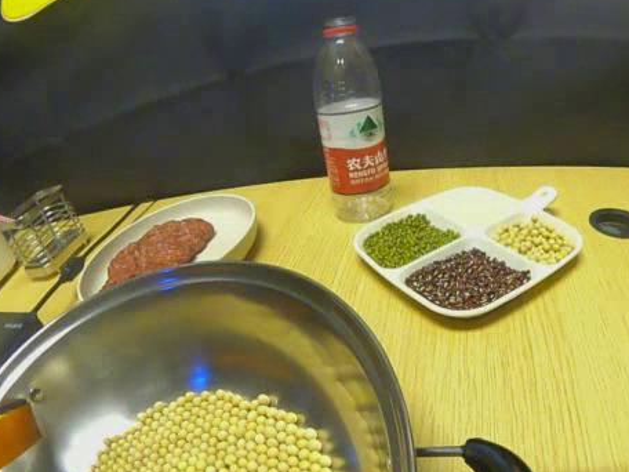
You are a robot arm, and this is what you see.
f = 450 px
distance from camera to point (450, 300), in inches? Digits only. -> 11
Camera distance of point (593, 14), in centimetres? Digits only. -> 35
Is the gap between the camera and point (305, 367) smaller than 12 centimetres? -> No.
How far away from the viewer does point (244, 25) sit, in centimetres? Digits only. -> 48
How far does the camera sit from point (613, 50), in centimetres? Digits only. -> 36
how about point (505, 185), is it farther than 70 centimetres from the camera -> No.
